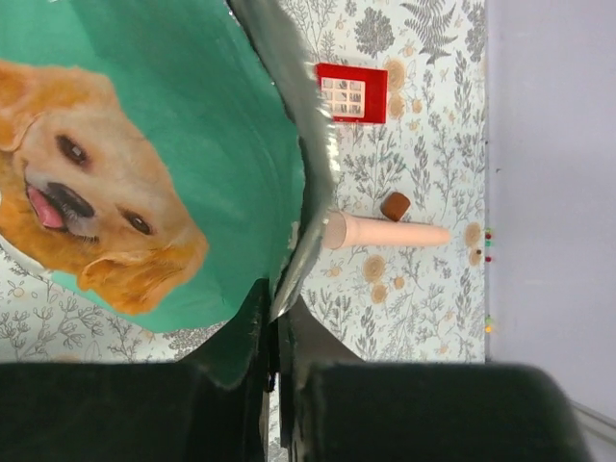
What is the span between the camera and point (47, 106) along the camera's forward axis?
0.155 metres

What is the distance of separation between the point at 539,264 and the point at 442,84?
1.044 feet

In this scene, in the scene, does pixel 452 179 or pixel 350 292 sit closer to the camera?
pixel 350 292

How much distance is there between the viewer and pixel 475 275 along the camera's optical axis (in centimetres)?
71.7

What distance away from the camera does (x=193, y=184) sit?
15.3 cm

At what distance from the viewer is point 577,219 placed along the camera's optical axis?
2.001ft

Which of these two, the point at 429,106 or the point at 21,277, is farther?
the point at 429,106

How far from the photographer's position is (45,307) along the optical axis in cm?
39.0

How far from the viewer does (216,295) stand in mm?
169

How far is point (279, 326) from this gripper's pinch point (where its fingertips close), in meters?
0.048

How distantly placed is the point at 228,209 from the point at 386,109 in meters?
0.420

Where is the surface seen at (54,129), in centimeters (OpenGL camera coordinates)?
(-10.1, 4.1, -15.8)

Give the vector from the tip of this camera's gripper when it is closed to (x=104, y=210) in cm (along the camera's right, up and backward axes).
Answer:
(-7.4, 2.9, -2.2)

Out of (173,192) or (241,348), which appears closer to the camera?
(241,348)

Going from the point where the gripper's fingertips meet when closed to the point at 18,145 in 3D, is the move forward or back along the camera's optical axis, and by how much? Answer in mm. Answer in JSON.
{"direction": "forward", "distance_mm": 19}

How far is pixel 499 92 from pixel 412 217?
0.244 metres

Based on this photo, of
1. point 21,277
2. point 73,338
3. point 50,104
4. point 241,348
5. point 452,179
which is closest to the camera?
point 241,348

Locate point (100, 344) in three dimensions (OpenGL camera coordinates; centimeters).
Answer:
(-21.9, -11.9, -42.2)

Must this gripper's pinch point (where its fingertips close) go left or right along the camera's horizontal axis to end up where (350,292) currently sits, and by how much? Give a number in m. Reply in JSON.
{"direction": "right", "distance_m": 0.070}

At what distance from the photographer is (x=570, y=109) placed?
58.4cm

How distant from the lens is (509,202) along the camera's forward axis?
69.3 centimetres

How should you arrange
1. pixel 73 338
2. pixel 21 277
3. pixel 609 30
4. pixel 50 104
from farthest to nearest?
pixel 609 30
pixel 73 338
pixel 21 277
pixel 50 104

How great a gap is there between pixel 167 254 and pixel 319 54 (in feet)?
1.324

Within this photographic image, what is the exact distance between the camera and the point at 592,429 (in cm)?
63.0

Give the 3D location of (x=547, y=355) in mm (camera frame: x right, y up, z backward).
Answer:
(385, -202, -695)

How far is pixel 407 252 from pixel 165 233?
503 mm

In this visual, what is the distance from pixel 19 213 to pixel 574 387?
0.769 meters
